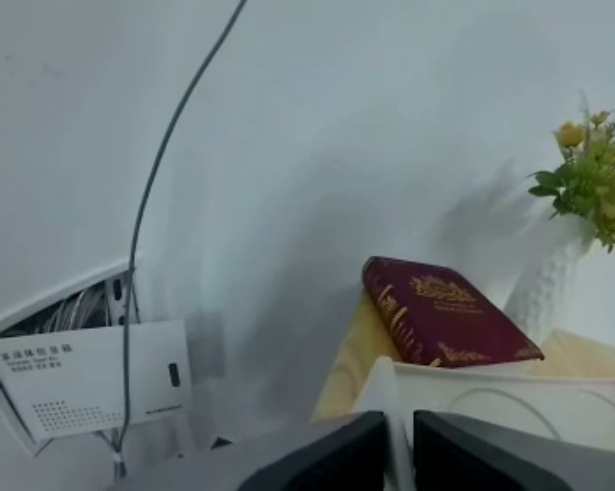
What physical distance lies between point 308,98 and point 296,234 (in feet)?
0.755

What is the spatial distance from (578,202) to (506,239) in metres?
0.175

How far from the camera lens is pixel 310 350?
0.539 metres

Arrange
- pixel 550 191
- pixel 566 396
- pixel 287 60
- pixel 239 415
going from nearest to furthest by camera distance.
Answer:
1. pixel 566 396
2. pixel 550 191
3. pixel 287 60
4. pixel 239 415

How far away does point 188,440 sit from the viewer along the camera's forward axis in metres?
0.662

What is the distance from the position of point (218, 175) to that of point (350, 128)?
0.252 metres

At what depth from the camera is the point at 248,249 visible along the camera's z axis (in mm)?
531

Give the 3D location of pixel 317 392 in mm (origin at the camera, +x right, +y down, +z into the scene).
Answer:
(7, 334, 562)

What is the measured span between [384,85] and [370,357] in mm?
399

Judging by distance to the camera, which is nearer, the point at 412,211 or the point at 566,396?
the point at 566,396

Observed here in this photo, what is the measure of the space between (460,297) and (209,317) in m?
0.530

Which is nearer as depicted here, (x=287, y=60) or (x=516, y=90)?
(x=516, y=90)

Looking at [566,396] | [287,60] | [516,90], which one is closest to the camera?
[566,396]

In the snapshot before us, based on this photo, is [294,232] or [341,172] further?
[294,232]

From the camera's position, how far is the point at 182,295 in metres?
0.563

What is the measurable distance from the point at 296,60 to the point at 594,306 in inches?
28.32

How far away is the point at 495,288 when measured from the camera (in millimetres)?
383

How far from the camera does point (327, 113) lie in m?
0.427

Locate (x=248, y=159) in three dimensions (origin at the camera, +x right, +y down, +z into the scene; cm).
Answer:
(-10.7, -15.0, 48.7)

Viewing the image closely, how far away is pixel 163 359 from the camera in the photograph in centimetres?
37.8

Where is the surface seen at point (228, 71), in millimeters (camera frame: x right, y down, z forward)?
(-152, -304, 457)

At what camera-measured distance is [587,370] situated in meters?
0.235

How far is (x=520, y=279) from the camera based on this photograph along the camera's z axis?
26.4 cm
